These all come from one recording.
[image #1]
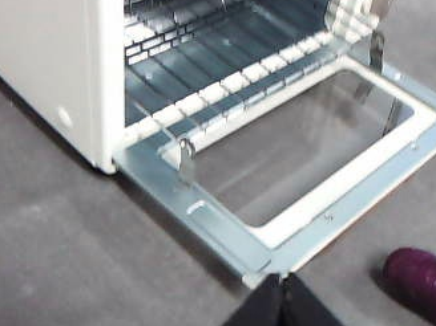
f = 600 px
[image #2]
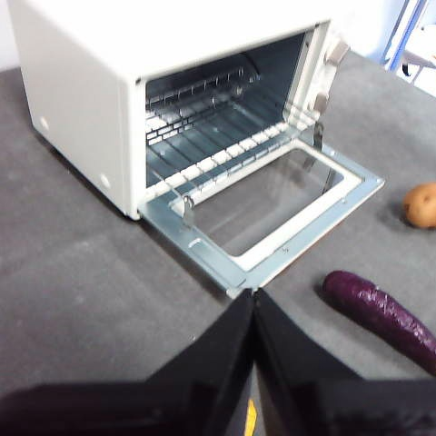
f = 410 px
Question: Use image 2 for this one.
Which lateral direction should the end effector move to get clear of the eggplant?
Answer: left

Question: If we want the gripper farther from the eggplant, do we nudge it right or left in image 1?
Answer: left

